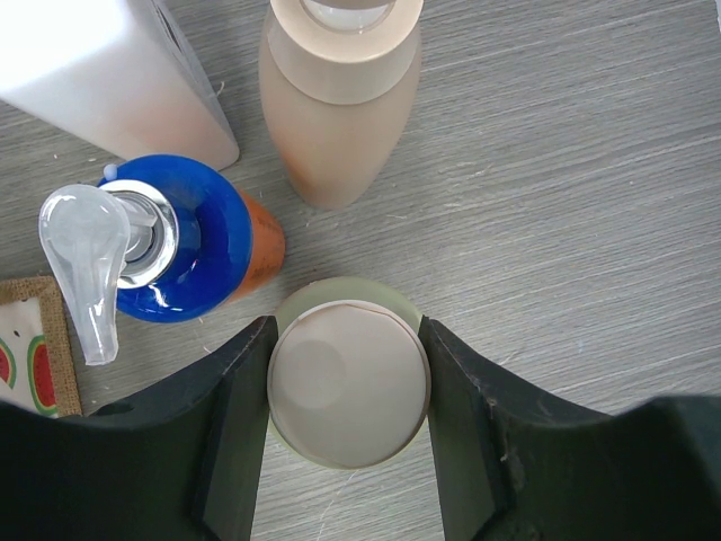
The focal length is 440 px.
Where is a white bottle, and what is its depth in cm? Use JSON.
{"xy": [339, 64], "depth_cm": 11.8}
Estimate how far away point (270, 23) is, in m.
0.123
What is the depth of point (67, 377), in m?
0.269
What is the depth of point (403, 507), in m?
0.287
